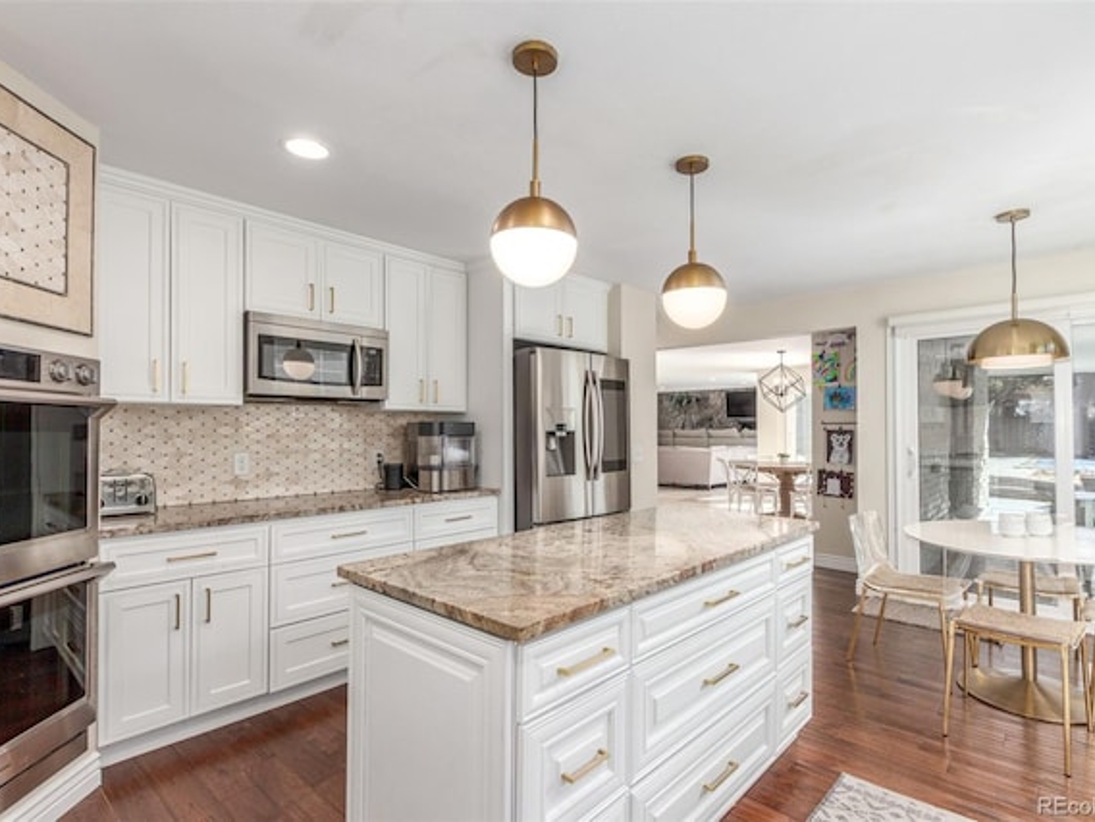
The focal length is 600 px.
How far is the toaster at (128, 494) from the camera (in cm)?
253.7
